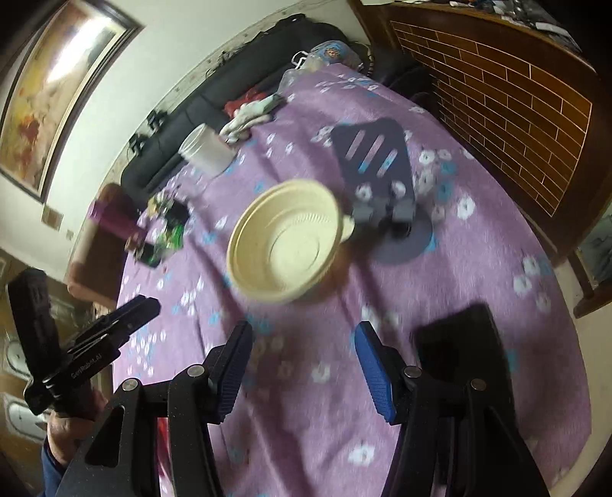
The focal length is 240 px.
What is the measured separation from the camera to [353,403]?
0.600 feet

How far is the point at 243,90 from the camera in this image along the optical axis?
1.060m

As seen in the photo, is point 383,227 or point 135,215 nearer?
point 383,227

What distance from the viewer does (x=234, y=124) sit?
0.466 meters

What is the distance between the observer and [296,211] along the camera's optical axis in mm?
291

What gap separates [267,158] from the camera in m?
0.392

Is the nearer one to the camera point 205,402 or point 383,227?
point 205,402

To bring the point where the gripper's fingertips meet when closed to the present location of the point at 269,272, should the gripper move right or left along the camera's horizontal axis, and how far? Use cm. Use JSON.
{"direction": "left", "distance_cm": 4.2}

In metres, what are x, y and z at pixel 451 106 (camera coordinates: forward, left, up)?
(0.672, -0.633, 0.664)

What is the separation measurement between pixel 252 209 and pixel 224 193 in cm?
18.2

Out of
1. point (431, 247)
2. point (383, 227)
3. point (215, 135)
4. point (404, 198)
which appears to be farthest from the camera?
point (215, 135)

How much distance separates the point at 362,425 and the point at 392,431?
0.094ft

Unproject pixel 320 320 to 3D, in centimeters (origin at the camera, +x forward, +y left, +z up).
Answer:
(23.3, -1.9, -5.7)

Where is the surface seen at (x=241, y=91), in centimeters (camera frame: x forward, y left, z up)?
(106.4, 35.2, 99.7)

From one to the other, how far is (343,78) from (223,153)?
30.6 centimetres

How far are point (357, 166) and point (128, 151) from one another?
192.3cm

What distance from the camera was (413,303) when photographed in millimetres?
194

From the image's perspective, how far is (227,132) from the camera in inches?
19.42

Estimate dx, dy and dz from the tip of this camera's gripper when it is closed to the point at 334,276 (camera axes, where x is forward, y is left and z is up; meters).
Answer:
(0.112, -0.033, 0.023)

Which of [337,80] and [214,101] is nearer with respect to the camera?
[337,80]

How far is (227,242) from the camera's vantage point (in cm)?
35.9

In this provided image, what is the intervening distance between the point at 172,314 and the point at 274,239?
0.246 meters

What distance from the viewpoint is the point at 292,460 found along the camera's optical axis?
176mm

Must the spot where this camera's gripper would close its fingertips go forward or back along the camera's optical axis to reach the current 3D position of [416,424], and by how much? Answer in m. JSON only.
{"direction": "back", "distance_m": 0.079}

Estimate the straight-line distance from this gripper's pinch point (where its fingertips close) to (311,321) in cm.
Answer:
11.2

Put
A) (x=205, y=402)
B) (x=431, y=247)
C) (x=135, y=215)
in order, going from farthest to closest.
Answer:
1. (x=135, y=215)
2. (x=431, y=247)
3. (x=205, y=402)

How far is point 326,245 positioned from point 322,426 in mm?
193
